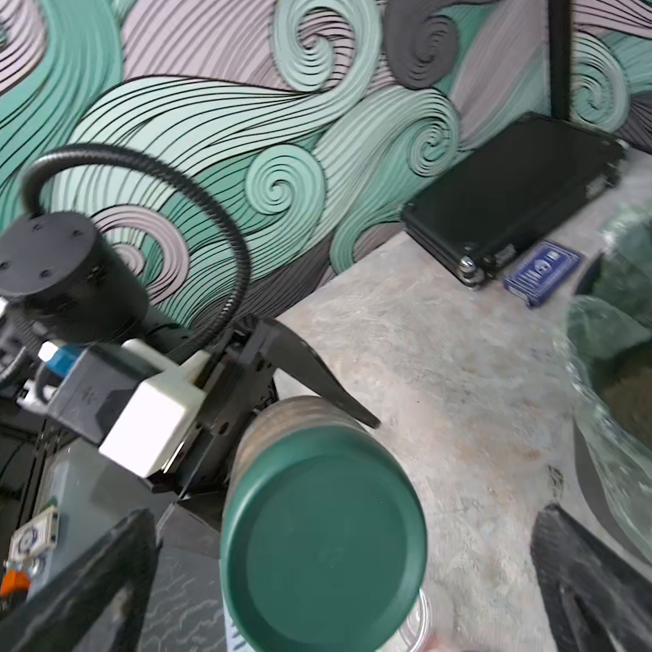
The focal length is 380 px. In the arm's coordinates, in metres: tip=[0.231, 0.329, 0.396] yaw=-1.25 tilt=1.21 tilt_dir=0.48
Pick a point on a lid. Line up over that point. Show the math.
Lid: at (324, 539)
Where the gripper would land: (411, 574)
Gap right in the image ~ -0.026 m
Gap up in the image ~ 0.009 m
Image right, in the arm's axes = (cos(yaw), sin(yaw)) = (cos(-1.25), sin(-1.25)) = (0.315, -0.949)
Image up, in the arm's axes = (-sin(yaw), cos(yaw)) = (0.949, 0.315)
Move = gap right * image right + gap up * image up = -0.026 * (0.315, -0.949) + 0.009 * (0.949, 0.315) = (0.000, 0.028) m
Goal = tip + move = (0.231, 0.329) + (0.000, 0.028) = (0.231, 0.357) m
Length of the move = sqrt(0.000**2 + 0.028**2) = 0.028 m
Lined up to begin with (within 0.02 m)? 0.028 >= 0.02, so no
